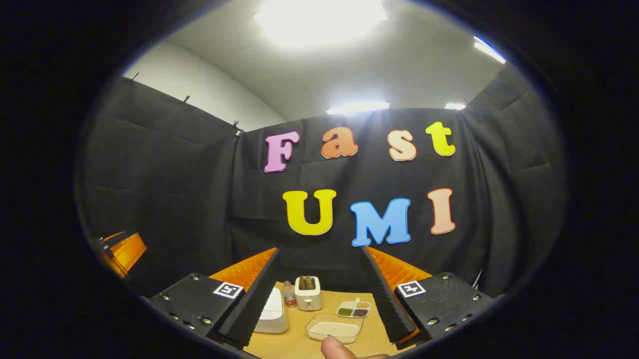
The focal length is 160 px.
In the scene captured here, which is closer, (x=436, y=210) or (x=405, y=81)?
(x=436, y=210)

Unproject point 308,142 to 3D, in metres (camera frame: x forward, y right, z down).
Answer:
(1.021, -0.079, -0.304)

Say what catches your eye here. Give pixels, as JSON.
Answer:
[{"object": "rice", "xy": [334, 328]}]

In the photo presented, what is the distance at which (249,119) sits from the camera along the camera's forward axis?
85.06 inches

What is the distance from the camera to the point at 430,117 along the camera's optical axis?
87.3 centimetres

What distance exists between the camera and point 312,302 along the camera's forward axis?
1.714 feet

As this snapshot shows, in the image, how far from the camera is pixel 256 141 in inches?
43.46

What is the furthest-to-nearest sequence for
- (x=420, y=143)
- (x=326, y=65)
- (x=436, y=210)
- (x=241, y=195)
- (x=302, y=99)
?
(x=302, y=99)
(x=326, y=65)
(x=241, y=195)
(x=420, y=143)
(x=436, y=210)

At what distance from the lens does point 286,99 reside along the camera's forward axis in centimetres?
245.1

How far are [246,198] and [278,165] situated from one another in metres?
0.34

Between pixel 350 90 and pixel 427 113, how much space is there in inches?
67.20

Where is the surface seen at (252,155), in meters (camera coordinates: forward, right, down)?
(1.087, -0.498, -0.232)

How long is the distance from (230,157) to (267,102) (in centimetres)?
209.2

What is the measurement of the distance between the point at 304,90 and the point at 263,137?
1.74 metres

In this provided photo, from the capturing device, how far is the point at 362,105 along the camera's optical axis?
2517mm

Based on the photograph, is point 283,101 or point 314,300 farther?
point 283,101

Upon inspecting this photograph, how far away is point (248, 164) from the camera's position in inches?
42.34

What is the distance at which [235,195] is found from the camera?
1028 millimetres
